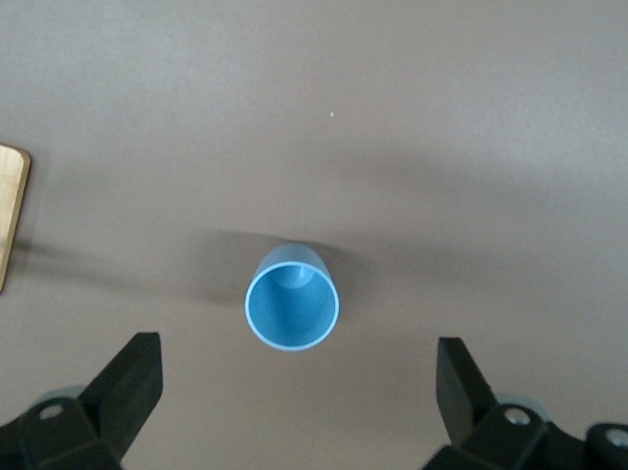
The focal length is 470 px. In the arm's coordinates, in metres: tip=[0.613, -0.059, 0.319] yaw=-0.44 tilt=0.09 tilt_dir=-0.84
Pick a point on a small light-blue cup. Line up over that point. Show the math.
Small light-blue cup: at (292, 301)
Where the gripper would land: (292, 207)
Offset right in the picture ≈ -0.003 m
Offset up in the picture ≈ -0.094 m
Picture right, in the arm's axes = (cos(yaw), sin(yaw)) = (cos(-0.44), sin(-0.44)) = (0.905, -0.426)
Picture up, in the arm's axes = (-sin(yaw), cos(yaw)) = (0.426, 0.905)
Move = offset right × picture right + offset up × picture up = -0.003 × (0.905, -0.426) + (-0.094) × (0.426, 0.905) = (-0.043, -0.084) m
Goal = tip + move = (0.613, -0.059) + (-0.043, -0.084) = (0.570, -0.143) m
Distance to move = √((-0.043)² + (-0.084)²) = 0.094 m
Lined up before the move (within 0.02 m)? 0.094 ≥ 0.02, so no
